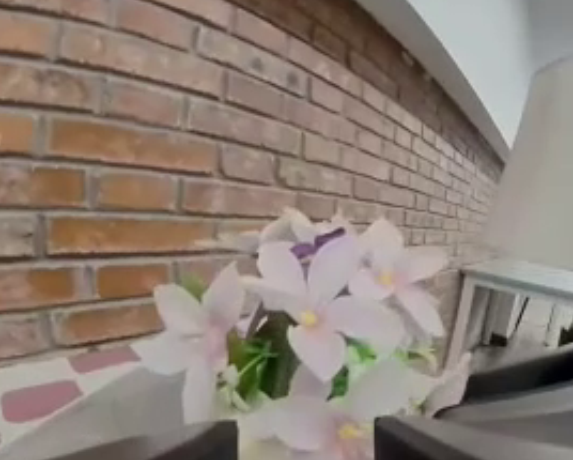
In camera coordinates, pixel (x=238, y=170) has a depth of 503 mm.
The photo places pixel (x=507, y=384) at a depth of 144 mm.
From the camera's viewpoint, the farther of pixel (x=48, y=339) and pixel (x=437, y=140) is pixel (x=437, y=140).
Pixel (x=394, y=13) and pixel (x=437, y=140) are 534 mm apart.
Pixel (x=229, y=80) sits 472 mm from the camera.
